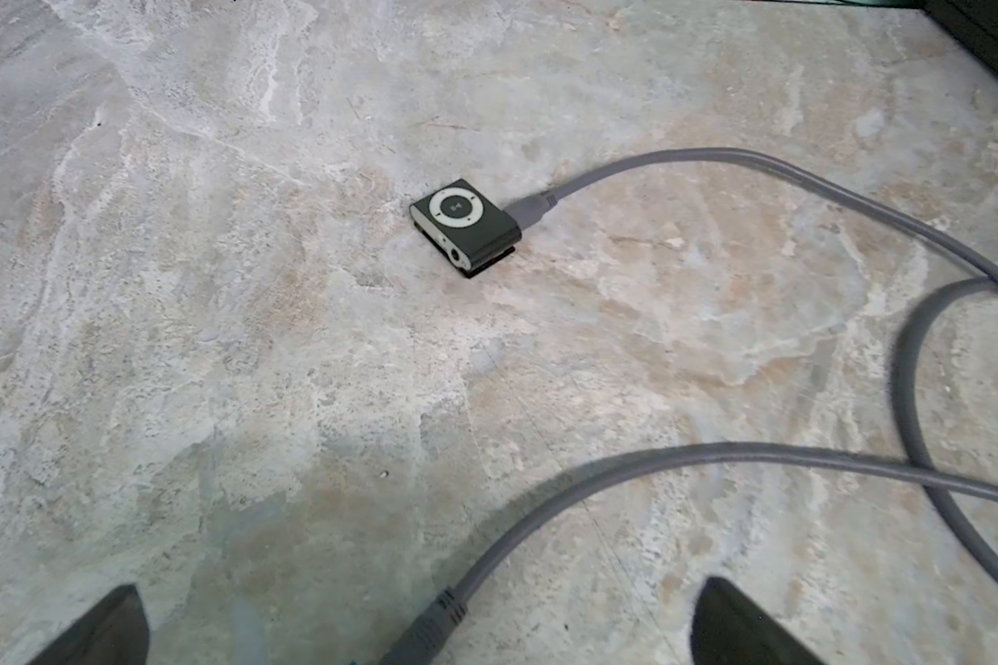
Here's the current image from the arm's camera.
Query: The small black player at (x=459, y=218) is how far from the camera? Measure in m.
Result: Approx. 0.228m.
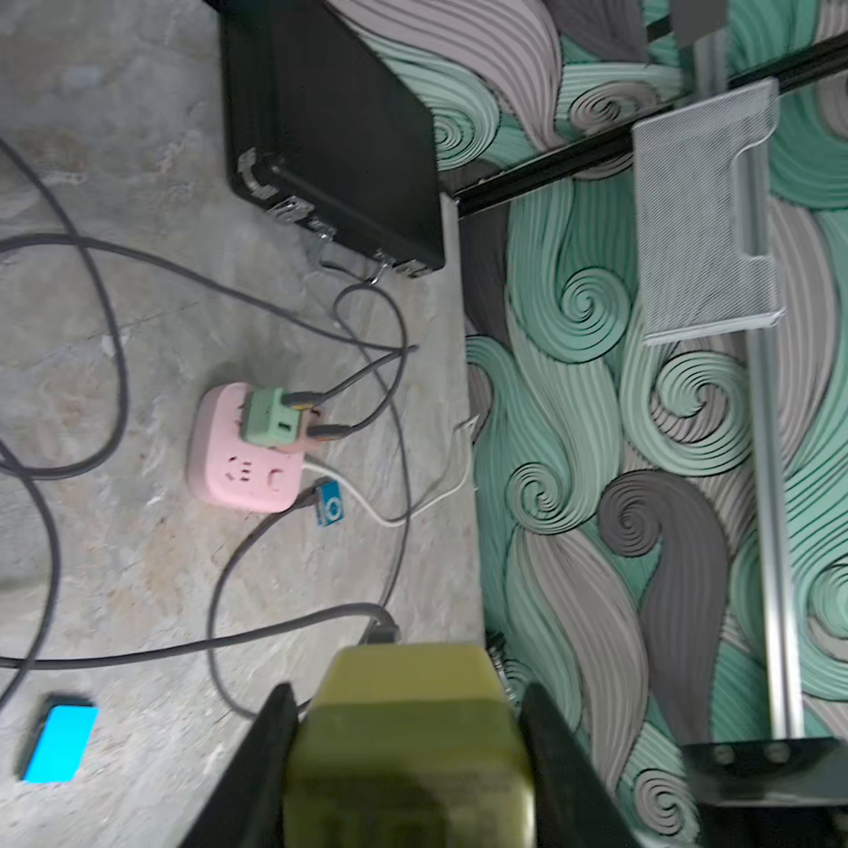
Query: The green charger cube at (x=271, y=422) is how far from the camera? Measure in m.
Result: Approx. 0.371m.
